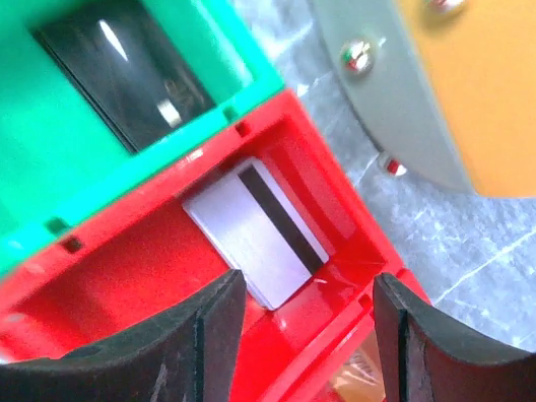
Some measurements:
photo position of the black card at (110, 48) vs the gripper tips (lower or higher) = Higher.
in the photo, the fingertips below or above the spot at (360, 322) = Above.
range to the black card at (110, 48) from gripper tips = 19 centimetres.
